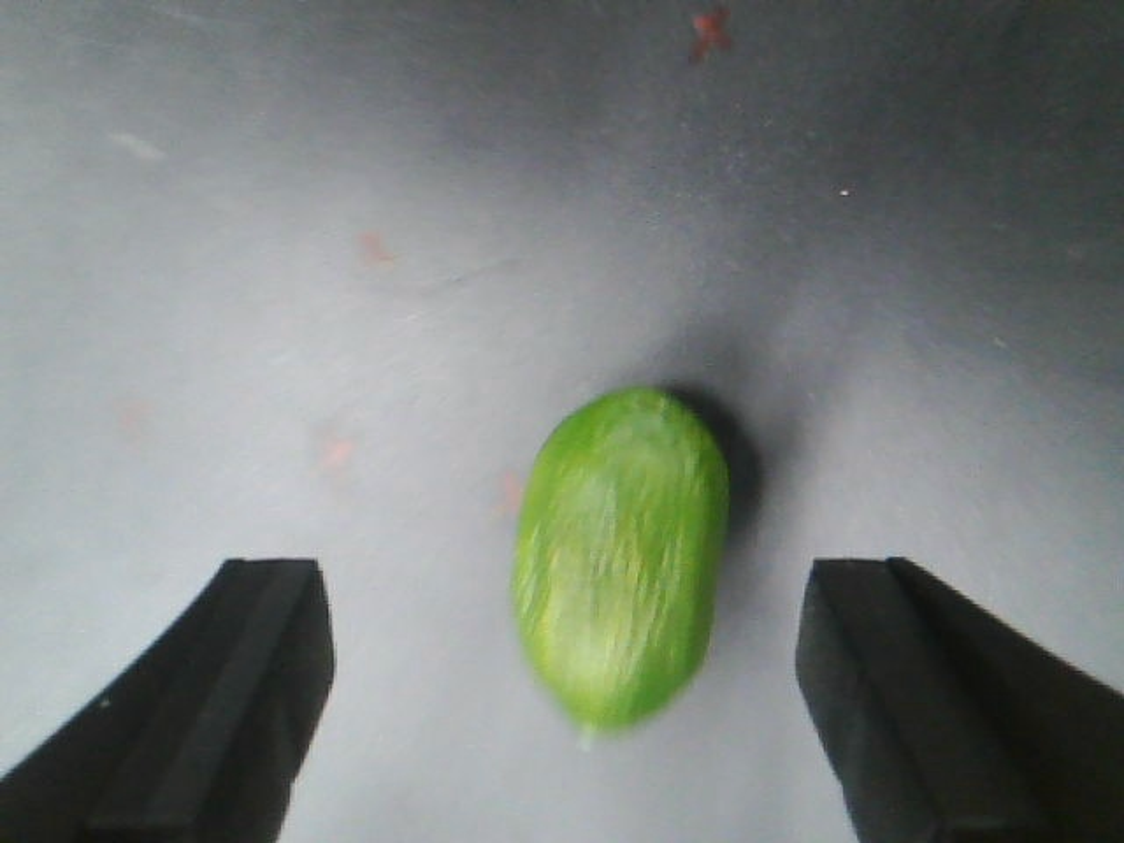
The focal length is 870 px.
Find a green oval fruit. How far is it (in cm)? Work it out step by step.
Pixel: (620, 552)
Endpoints: (588, 732), (646, 387)
Apparent size = √((646 - 588)² + (732 - 387)²) = 350 px
Actual size ≈ 8.4 cm
Distance from the camera = focal length · actual size / apparent size = 870 · 8.4 / 350 = 20.9 cm
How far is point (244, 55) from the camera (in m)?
0.25
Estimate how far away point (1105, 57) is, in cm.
21.9
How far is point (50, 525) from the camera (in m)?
0.26
